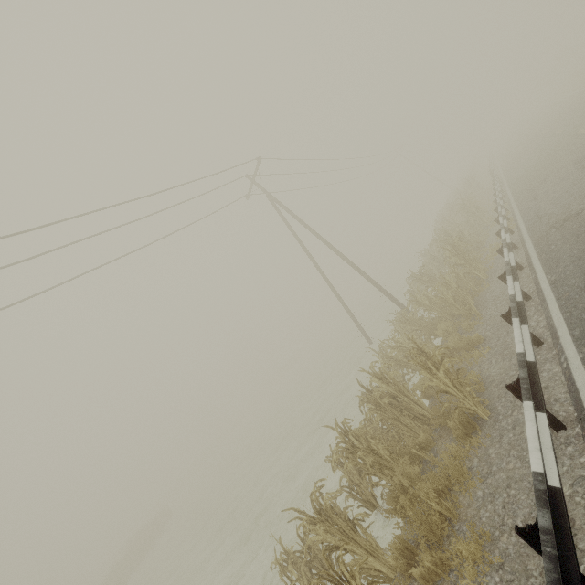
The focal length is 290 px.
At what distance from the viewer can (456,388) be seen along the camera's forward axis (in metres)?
5.30

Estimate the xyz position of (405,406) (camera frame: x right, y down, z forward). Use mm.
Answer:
(2723, 2745, 7055)

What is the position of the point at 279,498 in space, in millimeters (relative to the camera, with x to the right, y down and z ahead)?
(-603, 9381, 13312)

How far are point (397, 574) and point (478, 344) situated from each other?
5.31 m

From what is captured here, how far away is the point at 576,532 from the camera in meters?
3.07

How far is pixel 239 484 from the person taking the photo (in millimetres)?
21250

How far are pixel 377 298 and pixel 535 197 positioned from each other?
26199mm

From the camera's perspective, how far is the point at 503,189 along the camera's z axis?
1983cm

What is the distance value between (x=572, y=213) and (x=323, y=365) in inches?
1063

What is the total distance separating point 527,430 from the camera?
325 centimetres

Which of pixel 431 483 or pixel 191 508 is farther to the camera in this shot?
pixel 191 508

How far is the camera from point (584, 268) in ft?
19.5

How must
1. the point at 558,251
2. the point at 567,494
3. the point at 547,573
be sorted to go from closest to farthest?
1. the point at 547,573
2. the point at 567,494
3. the point at 558,251

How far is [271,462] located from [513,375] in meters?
16.9

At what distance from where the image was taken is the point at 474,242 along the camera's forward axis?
14.1 m

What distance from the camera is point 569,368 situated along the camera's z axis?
14.8ft

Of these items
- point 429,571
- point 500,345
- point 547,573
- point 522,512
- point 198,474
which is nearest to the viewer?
point 547,573

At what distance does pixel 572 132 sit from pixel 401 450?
1858 centimetres

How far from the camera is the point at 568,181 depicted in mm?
10273

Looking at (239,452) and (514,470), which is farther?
(239,452)

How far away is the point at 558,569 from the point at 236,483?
967 inches

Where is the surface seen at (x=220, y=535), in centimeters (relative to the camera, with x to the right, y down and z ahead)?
(-398, 1347, 1623)
